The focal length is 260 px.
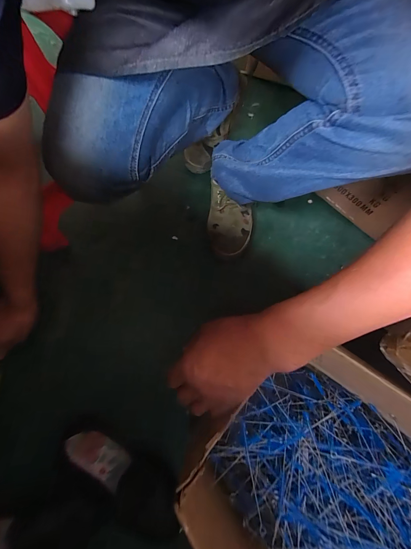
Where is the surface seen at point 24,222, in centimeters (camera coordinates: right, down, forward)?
(-24.0, -7.0, 33.8)

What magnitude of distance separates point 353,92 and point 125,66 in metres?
0.255

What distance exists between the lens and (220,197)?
55.1 cm

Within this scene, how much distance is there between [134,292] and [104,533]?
39.1 cm

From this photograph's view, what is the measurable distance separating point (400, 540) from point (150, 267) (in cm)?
55.8

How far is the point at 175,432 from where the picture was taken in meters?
0.489

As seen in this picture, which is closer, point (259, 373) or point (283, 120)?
point (259, 373)

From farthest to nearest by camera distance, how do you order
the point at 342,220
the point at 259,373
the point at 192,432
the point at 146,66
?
the point at 342,220 → the point at 192,432 → the point at 146,66 → the point at 259,373

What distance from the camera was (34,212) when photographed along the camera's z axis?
1.140 ft

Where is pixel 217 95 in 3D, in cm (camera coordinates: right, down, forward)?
(2.6, -38.7, 54.0)

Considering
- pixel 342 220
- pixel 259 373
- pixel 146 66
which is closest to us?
pixel 259 373

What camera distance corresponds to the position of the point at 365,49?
0.735 feet

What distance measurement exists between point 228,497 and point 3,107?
0.530 m

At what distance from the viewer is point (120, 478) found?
44.4 cm

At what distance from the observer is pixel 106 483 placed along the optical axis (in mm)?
438

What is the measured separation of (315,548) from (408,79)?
0.516 meters

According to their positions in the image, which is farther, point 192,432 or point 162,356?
point 162,356

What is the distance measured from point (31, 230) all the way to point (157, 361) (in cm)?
33.2

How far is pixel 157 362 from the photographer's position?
0.535 meters

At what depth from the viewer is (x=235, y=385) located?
0.262 metres

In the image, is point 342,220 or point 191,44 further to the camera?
point 342,220

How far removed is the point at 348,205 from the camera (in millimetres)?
621

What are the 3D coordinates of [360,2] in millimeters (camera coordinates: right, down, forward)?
(148, -261, 236)
